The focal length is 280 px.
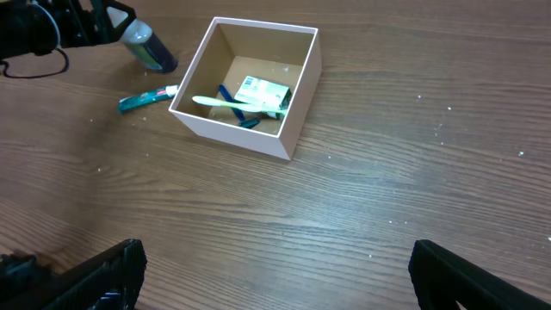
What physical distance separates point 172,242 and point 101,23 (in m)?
0.35

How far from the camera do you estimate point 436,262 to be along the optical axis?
0.08 m

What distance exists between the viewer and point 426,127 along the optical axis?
43.8cm

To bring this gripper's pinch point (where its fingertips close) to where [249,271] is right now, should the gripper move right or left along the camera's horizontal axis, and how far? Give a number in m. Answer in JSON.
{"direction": "left", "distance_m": 0.036}

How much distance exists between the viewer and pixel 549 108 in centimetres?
40.9

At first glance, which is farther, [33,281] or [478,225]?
[33,281]

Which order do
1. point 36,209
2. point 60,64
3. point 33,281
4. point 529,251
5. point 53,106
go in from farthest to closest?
point 60,64 > point 53,106 > point 36,209 > point 33,281 > point 529,251

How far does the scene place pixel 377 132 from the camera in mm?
453

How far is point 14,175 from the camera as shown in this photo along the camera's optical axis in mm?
594

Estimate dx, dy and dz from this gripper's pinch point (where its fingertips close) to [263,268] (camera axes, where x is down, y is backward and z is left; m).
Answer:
(0.138, -0.326, 0.014)

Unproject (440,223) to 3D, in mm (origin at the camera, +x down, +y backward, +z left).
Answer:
(98, -388, -234)

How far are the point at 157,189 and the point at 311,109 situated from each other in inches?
12.31

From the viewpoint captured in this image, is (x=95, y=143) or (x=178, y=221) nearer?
(x=178, y=221)

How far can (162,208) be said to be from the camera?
49.1cm

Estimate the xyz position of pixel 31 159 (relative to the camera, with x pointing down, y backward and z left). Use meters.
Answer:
(0.013, -0.598, 0.523)

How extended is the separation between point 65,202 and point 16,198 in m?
0.12

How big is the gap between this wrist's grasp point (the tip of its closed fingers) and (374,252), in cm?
34.9

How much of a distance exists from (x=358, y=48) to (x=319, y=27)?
92 millimetres

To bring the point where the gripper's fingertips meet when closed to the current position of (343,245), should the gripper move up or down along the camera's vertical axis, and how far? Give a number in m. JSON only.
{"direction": "down", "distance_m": 0.100}

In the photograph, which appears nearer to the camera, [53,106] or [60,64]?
[53,106]

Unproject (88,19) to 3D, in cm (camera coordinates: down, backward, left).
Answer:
(-19.2, -39.4, 26.4)

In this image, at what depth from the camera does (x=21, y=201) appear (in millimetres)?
566

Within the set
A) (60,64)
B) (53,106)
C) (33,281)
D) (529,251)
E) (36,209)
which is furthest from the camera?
(60,64)

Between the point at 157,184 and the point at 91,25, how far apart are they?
0.888 ft

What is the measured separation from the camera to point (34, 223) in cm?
54.0

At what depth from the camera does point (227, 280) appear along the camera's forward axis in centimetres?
42.6

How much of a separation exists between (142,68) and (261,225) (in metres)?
0.44
